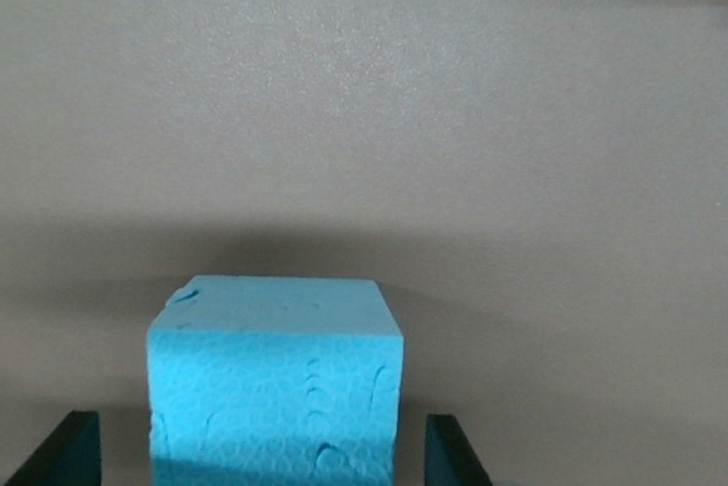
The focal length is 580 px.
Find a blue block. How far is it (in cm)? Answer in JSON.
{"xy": [274, 372], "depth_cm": 12.8}
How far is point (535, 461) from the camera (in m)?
0.196
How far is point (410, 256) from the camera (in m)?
0.189
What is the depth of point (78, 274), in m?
0.188
